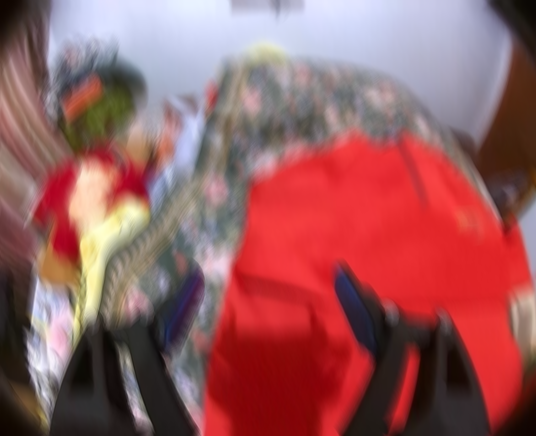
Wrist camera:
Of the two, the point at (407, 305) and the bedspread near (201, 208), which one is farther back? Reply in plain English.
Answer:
The bedspread near (201, 208), I'd say.
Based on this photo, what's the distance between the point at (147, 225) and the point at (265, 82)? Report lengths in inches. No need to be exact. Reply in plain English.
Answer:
Just about 15 in.
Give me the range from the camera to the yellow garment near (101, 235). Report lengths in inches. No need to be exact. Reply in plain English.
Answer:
It's roughly 11 in from the lens.
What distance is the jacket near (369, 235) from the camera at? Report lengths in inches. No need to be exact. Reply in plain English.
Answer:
Roughly 9 in.
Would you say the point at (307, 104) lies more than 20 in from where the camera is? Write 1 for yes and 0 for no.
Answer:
0
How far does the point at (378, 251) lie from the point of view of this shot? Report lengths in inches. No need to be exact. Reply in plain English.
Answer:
It's 8 in away.
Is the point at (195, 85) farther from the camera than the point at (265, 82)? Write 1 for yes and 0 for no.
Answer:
1
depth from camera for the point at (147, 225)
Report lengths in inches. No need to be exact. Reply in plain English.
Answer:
That's 12 in.
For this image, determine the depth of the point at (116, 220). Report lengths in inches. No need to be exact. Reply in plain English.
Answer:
Roughly 12 in.
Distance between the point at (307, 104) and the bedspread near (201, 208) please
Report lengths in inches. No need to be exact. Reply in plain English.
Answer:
Approximately 12 in.
